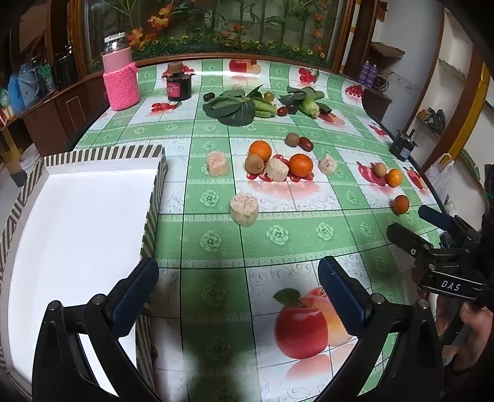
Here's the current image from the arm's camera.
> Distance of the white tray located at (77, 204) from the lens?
around 7.2 inches
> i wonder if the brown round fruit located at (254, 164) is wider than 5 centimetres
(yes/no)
no
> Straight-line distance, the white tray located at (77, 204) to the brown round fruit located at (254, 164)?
around 9.4 inches
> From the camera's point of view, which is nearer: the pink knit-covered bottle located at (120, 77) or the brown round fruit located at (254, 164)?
the brown round fruit
